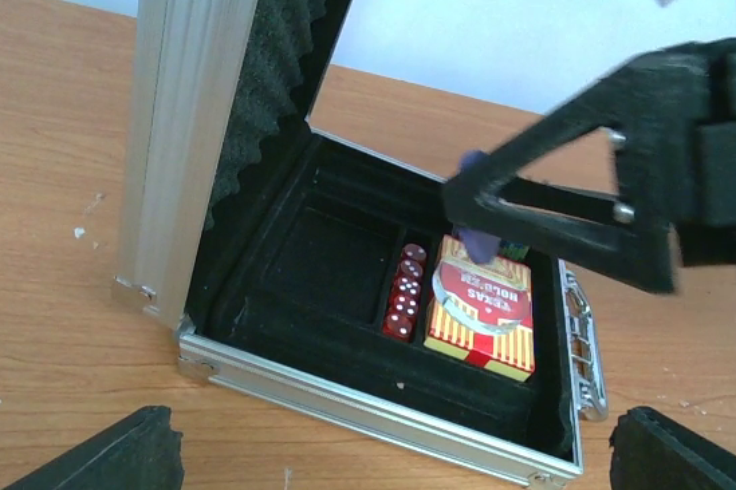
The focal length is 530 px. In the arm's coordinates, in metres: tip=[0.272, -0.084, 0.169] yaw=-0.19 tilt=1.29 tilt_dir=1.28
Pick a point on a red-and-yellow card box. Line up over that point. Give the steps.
Red-and-yellow card box: pixel (481, 317)
Going straight down, the gripper lands: below the picture
Error right in the picture ~ 0.095 m
Error up in the picture ~ 0.156 m
Picture right, in the arm's axes = (cos(yaw), sin(yaw)) = (cos(-0.19), sin(-0.19)) = (0.982, -0.189)
Picture up, in the arm's axes = (-sin(yaw), cos(yaw)) = (0.189, 0.982)
Move = error right * picture right + error up * picture up = 0.095 * (0.982, -0.189) + 0.156 * (0.189, 0.982) = (0.123, 0.135) m
Target = tip + move = (0.272, -0.084) + (0.123, 0.135) = (0.395, 0.051) m
Length of the move = sqrt(0.123**2 + 0.135**2) = 0.183 m
Lined up already (within 0.02 m)? 0.183 >= 0.02, so no
